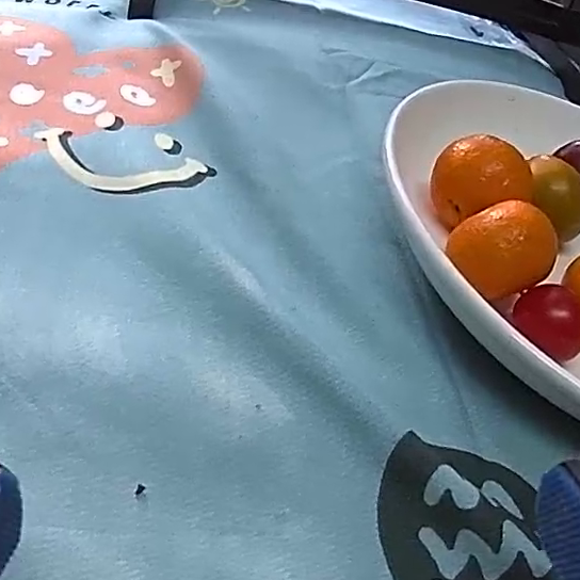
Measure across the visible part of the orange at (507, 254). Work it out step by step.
Actual size ≈ 3.3 cm
Edge pixels: (484, 210), (525, 289)
Apparent size = √((525 - 484)² + (289 - 210)²) = 89 px
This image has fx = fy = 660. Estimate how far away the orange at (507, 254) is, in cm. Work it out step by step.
Distance = focal length · actual size / apparent size = 660 · 3.3 / 89 = 24.5 cm
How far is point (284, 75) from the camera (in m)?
0.361
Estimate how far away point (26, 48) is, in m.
0.316
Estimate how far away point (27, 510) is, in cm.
16.4
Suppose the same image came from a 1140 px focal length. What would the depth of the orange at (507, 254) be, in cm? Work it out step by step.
Distance = focal length · actual size / apparent size = 1140 · 3.3 / 89 = 42.3 cm
